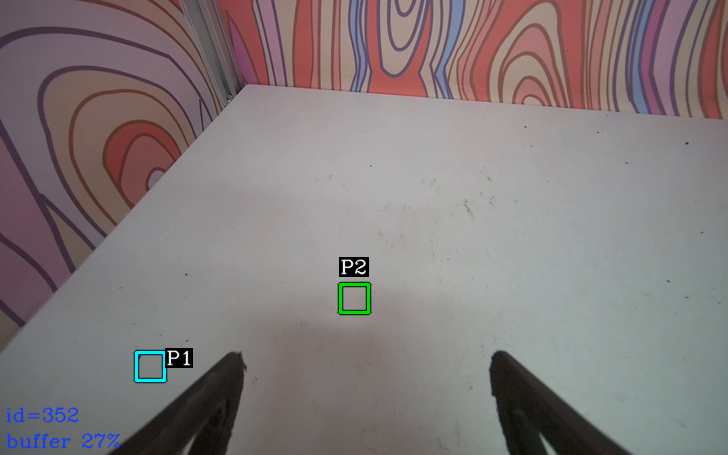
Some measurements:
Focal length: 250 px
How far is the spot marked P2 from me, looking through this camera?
About 0.182 m from the camera.

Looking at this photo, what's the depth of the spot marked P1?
I'd estimate 0.155 m.

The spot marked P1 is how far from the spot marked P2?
That's roughly 0.130 m.

